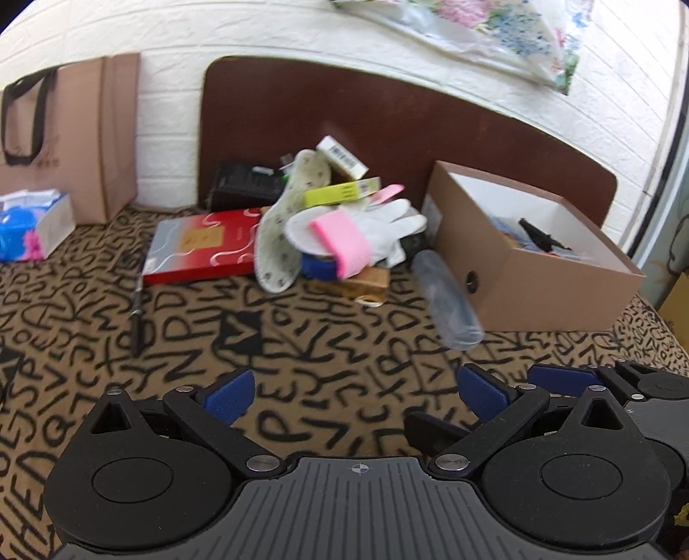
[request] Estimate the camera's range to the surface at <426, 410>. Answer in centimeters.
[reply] 25.3 centimeters
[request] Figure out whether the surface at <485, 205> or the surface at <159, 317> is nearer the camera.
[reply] the surface at <159, 317>
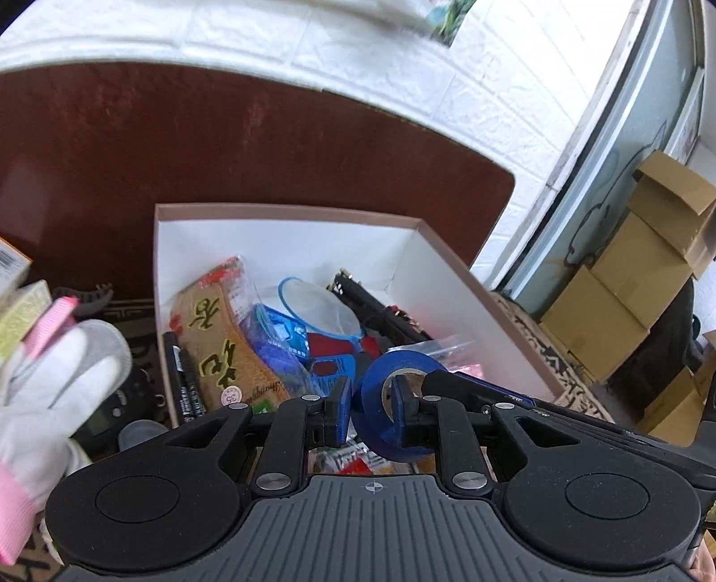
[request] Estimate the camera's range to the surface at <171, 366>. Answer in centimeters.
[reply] 20.8 centimeters
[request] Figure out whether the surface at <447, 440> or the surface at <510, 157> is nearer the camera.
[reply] the surface at <447, 440>
